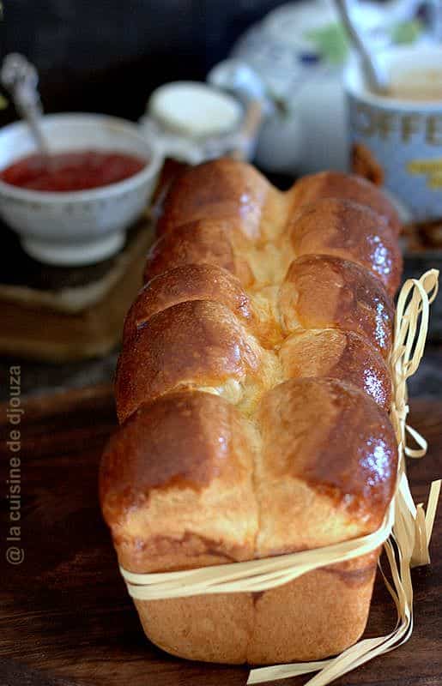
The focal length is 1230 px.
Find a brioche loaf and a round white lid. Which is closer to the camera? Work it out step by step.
Brioche loaf: pixel (257, 406), depth ≈ 50.5 cm
Round white lid: pixel (195, 109), depth ≈ 90.0 cm
Depths: 50.5 < 90.0
Answer: brioche loaf
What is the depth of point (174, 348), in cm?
50.7
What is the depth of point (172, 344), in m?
0.508
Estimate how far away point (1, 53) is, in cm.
88.7
